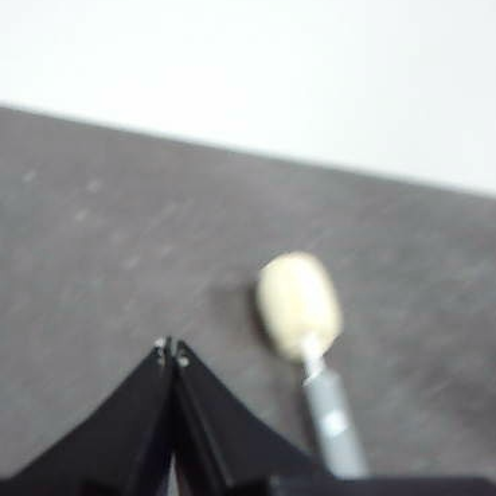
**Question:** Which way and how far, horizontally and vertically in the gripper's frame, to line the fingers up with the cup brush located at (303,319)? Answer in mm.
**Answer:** 93 mm right / 133 mm down

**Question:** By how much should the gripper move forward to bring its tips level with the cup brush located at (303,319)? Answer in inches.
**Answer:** ~10.7 in

